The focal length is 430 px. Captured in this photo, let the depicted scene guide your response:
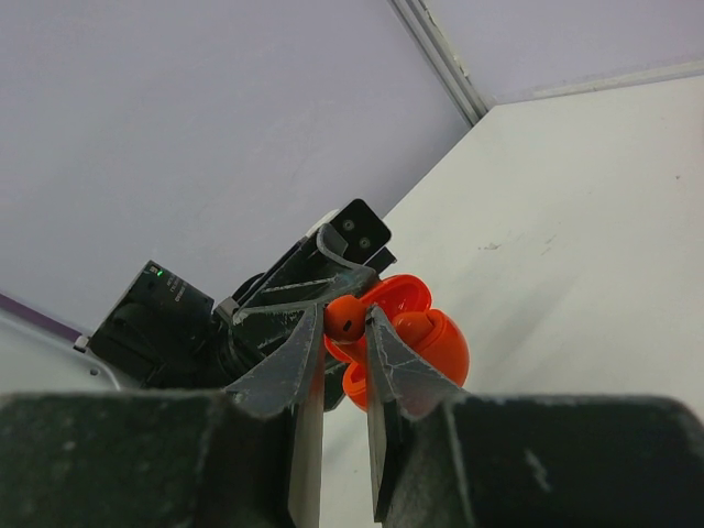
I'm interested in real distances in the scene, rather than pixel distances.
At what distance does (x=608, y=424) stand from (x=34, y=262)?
2.379 ft

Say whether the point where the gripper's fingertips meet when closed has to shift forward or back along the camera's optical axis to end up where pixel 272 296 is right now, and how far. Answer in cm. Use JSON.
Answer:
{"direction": "forward", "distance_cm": 7.1}

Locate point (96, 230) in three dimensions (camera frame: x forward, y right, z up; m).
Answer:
(0.609, -0.366, 0.050)

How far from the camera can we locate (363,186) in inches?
28.90

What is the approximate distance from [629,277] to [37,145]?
0.69 metres

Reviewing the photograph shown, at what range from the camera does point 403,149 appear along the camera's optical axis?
29.21 inches

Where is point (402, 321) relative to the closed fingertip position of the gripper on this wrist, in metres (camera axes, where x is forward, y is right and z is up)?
(0.003, 0.020, -0.003)

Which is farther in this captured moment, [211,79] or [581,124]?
[211,79]

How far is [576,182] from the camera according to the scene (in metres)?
0.45

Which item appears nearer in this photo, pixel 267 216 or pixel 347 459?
pixel 347 459

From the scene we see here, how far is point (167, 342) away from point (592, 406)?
0.905ft

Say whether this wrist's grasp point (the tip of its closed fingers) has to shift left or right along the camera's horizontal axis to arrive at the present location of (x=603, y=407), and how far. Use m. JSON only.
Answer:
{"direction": "right", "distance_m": 0.022}

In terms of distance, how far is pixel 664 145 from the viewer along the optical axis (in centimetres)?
40.1

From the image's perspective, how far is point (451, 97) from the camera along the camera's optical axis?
0.75 metres

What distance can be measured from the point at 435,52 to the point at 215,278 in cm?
51.3

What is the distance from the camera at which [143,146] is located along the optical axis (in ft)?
1.98

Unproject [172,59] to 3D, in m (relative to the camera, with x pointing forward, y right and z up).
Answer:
(0.588, -0.248, 0.284)

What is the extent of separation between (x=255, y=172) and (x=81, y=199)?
244 millimetres

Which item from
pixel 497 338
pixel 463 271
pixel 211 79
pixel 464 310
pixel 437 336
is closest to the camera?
pixel 437 336

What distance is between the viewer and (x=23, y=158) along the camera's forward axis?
55.7cm

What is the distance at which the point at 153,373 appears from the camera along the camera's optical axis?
11.03 inches

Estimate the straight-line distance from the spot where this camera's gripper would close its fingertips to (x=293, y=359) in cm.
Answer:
5.5

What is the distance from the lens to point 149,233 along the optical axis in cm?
63.5

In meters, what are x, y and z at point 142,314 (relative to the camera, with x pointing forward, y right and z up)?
(0.263, -0.129, -0.030)

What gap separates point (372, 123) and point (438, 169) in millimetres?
134

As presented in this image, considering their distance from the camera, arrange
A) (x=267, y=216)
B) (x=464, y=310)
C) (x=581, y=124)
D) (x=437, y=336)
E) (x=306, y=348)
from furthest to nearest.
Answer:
(x=267, y=216) > (x=581, y=124) > (x=464, y=310) > (x=437, y=336) > (x=306, y=348)

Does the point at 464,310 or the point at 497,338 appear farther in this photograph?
the point at 464,310
